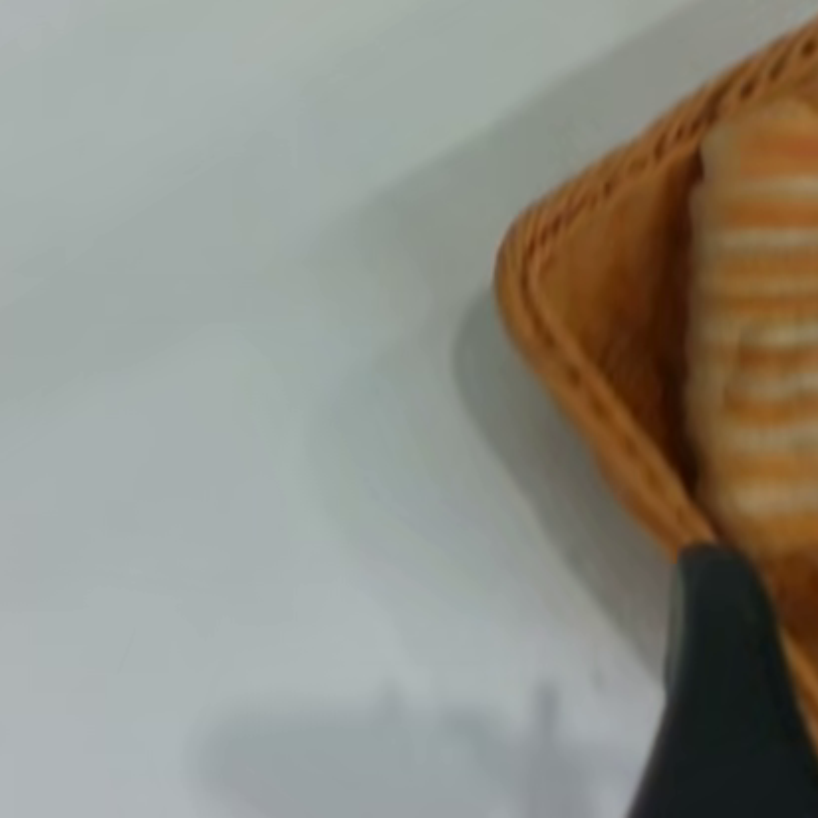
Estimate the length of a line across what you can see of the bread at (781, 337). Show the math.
Actual size ~ 14.7 cm
Edge pixels: (779, 102), (783, 552)
Apparent size = sqrt((783 - 779)**2 + (552 - 102)**2) = 450 px
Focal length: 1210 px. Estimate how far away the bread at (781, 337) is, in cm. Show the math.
Distance from the camera = focal length * actual size / apparent size = 1210 * 14.7 / 450 = 39.5 cm
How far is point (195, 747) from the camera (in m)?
0.41
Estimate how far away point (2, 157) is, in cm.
46.3
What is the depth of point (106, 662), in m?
0.41
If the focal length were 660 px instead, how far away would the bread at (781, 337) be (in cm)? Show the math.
Distance from the camera = focal length * actual size / apparent size = 660 * 14.7 / 450 = 21.6 cm
